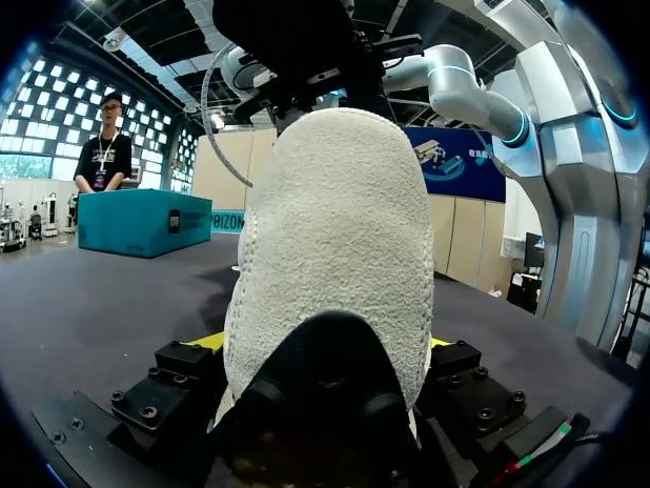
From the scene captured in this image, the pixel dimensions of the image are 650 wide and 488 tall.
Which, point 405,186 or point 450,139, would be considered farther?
point 450,139

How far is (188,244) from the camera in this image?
20.72 inches

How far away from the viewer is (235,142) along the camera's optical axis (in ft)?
7.588

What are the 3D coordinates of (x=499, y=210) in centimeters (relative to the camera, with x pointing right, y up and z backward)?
(213.8, 41.4, -209.3)

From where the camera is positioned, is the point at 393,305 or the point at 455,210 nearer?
the point at 393,305

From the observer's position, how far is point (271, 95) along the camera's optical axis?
0.413 ft

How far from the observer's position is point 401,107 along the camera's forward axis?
5.827 metres

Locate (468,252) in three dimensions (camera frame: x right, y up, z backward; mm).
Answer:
(1686, -99, -2220)

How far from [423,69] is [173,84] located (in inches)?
253.38

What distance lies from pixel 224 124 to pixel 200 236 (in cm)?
732.7

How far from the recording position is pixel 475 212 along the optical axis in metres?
2.148

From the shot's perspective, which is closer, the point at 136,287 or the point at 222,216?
the point at 136,287

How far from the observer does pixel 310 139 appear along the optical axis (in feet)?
0.206

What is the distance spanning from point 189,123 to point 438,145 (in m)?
7.754

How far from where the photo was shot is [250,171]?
7.762 feet

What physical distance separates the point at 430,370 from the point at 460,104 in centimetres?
51.0

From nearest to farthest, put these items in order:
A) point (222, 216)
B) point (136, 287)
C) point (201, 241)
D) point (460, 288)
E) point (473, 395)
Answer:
point (473, 395)
point (136, 287)
point (460, 288)
point (201, 241)
point (222, 216)

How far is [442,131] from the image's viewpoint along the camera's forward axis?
1.614 meters

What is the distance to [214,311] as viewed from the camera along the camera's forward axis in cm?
19.3

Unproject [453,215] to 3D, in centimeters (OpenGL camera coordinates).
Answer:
(144.2, 32.7, -217.9)

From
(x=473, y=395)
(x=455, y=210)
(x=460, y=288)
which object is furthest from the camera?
(x=455, y=210)

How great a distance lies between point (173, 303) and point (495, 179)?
2137 millimetres
